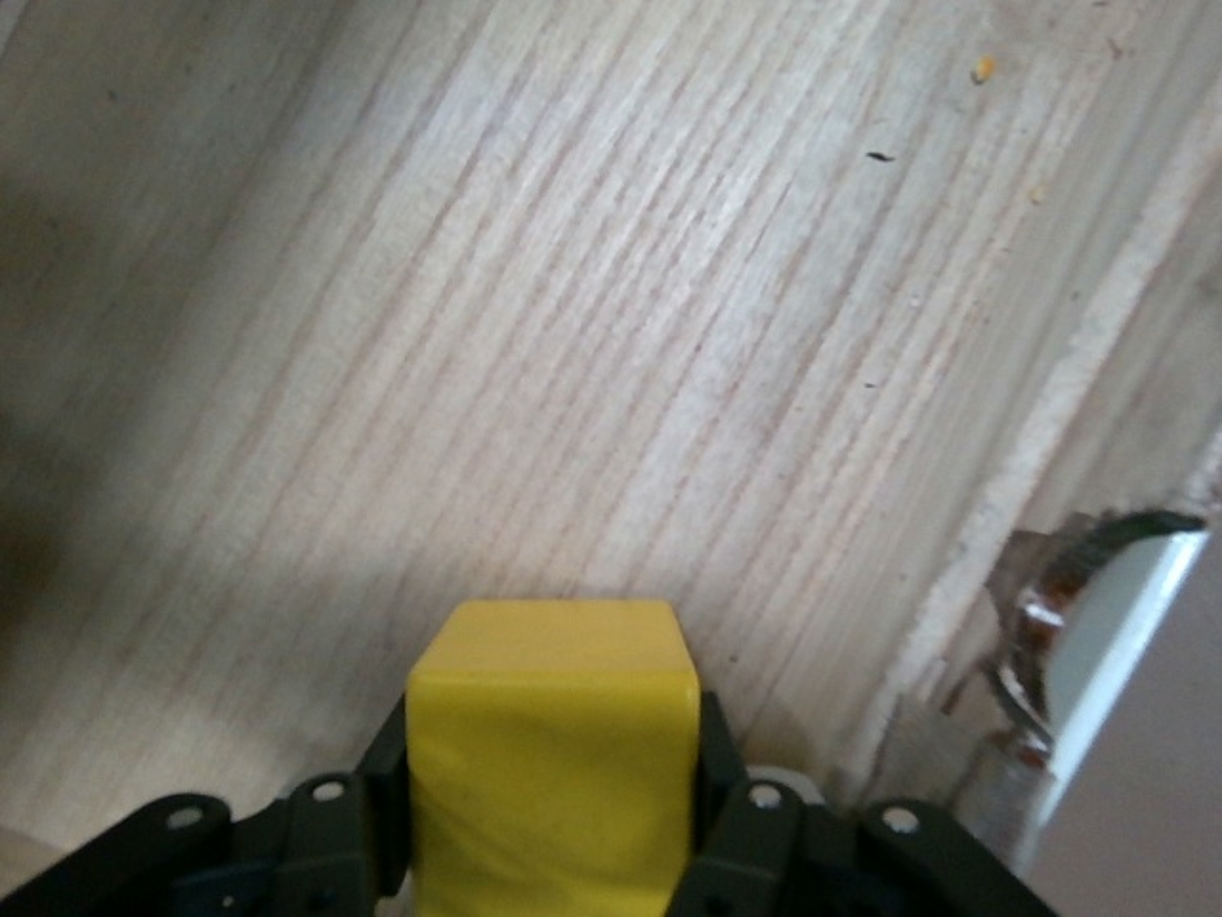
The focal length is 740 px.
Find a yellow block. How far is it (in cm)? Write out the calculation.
Pixel: (554, 711)
Edge pixels: (409, 758), (694, 758)
Size in the image = 694 - 409 = 285 px
Actual size ≈ 4.8 cm
Depth = focal length · actual size / size in the image = 740 · 4.8 / 285 = 12.5 cm
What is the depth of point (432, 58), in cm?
16.6
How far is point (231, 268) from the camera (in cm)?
16.6
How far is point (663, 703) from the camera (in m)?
0.12
